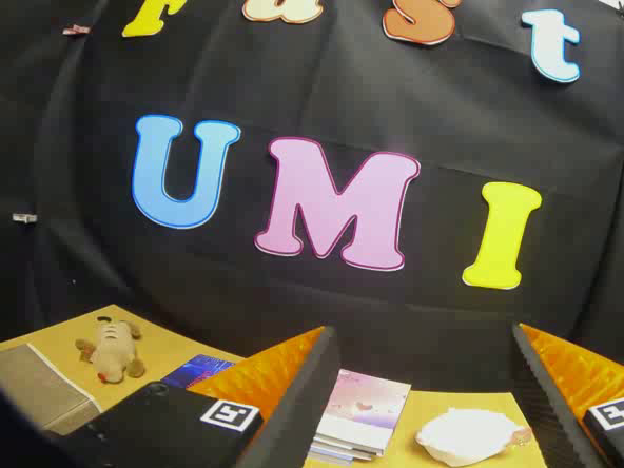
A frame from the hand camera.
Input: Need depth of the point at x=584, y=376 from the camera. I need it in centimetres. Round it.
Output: 8
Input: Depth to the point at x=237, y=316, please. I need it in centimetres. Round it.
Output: 94
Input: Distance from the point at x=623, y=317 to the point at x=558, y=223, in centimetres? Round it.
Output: 42
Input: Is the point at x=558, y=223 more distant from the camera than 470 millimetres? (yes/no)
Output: Yes
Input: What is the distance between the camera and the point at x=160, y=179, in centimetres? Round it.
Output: 94
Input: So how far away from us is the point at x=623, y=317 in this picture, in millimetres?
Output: 693
